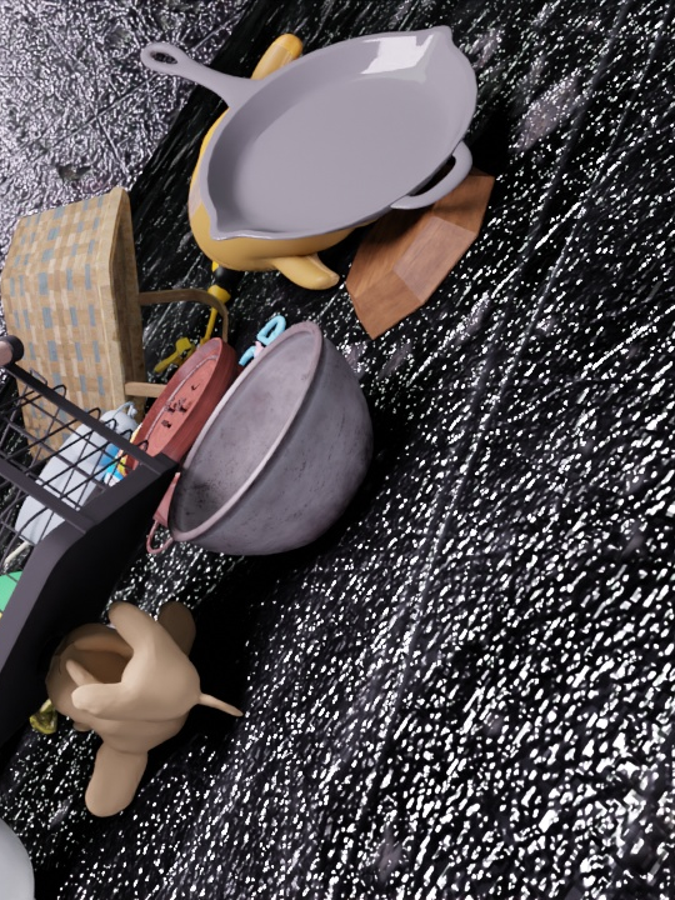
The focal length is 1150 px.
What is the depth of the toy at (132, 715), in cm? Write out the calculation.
Edges: (60, 644), (136, 793)
Real size parallel to the image plane ≈ 9.3 cm
Apparent size = √((136 - 60)² + (793 - 644)²) = 167 px
Depth = focal length · real size / apparent size = 1150 · 9.3 / 167 = 64.0 cm
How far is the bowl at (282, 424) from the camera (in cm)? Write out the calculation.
Edges: (317, 325), (173, 541)
Real size parallel to the image plane ≈ 14.8 cm
Apparent size = √((317 - 173)² + (541 - 325)²) = 260 px
Depth = focal length · real size / apparent size = 1150 · 14.8 / 260 = 65.5 cm
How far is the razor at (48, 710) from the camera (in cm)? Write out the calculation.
Edges: (89, 623), (36, 732)
Real size parallel to the image plane ≈ 9.2 cm
Apparent size = √((89 - 36)² + (732 - 623)²) = 121 px
Depth = focal length · real size / apparent size = 1150 · 9.2 / 121 = 87.4 cm
